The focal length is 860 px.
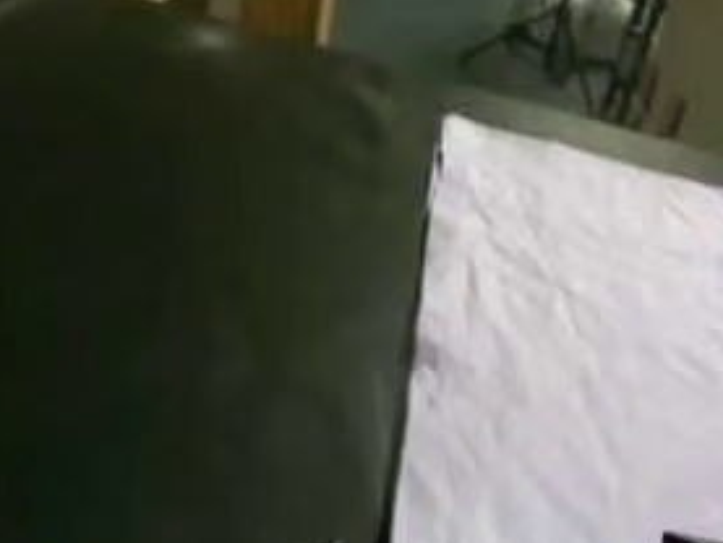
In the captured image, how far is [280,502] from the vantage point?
0.290 meters

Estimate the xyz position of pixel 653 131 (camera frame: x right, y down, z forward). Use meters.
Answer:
(0.649, -0.310, 1.864)

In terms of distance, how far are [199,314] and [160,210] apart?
0.286 feet

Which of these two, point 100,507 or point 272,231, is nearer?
point 100,507

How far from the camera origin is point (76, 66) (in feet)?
1.845

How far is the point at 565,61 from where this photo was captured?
358.7cm

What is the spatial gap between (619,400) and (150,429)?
19.5cm

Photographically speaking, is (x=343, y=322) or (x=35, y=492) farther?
(x=343, y=322)

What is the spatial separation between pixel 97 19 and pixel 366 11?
326.2 centimetres

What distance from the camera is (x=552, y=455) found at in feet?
1.075

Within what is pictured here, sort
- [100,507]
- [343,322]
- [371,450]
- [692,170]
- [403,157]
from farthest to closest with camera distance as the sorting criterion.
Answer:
[692,170], [403,157], [343,322], [371,450], [100,507]

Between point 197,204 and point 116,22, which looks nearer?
point 197,204

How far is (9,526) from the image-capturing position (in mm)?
266

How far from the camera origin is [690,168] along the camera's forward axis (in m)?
0.625

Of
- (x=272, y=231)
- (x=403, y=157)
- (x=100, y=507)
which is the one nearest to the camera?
(x=100, y=507)

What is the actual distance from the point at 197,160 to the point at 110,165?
4.6cm

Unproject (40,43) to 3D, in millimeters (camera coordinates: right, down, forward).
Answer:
(-198, -141, 582)

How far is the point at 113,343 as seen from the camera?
345 millimetres

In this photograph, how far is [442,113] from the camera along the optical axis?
617mm

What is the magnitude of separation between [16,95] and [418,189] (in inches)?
8.97

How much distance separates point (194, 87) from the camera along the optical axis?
0.569 metres

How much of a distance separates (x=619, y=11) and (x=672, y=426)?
143.07 inches

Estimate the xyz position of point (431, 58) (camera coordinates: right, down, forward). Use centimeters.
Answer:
(28.5, -82.1, 341.5)
